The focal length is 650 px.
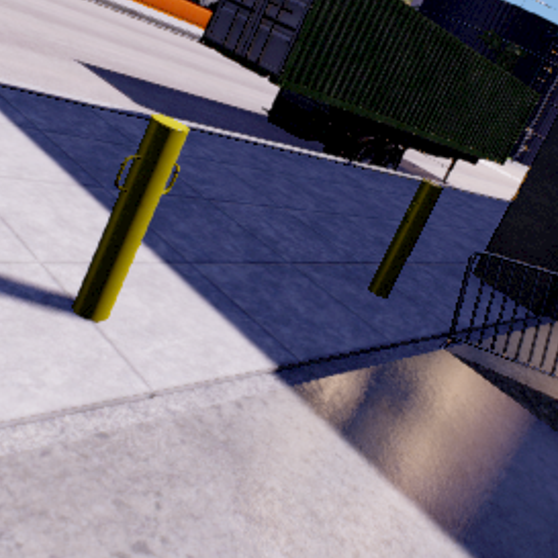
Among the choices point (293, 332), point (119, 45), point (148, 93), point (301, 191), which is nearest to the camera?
point (293, 332)

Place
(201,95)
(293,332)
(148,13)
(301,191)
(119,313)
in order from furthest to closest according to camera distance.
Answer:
(148,13) → (201,95) → (301,191) → (293,332) → (119,313)

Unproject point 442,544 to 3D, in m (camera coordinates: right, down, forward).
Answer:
(0.82, 1.27, 3.47)

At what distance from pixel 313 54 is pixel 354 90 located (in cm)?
169

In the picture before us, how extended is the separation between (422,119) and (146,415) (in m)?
13.0

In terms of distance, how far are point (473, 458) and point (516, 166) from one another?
50.8 m

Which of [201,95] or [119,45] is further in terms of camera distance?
[119,45]

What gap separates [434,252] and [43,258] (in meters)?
6.07

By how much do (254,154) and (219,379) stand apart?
6427 mm

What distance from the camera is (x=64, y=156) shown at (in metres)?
6.03

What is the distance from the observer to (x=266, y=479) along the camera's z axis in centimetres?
333

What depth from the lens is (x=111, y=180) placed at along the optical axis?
5982 millimetres

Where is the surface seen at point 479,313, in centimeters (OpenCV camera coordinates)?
(222, 33, 728)

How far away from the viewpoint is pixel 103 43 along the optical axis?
597 inches

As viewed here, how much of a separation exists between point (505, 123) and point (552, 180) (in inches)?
430

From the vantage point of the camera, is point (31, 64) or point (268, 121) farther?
point (268, 121)

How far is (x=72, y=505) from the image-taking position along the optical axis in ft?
8.87

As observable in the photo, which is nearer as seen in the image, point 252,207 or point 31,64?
point 252,207

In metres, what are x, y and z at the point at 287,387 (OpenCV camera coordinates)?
(0.06, 0.62, 4.17)

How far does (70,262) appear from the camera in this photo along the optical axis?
169 inches

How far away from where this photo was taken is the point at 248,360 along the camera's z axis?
416cm

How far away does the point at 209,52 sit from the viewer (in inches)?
1007

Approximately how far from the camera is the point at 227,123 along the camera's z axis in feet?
41.7
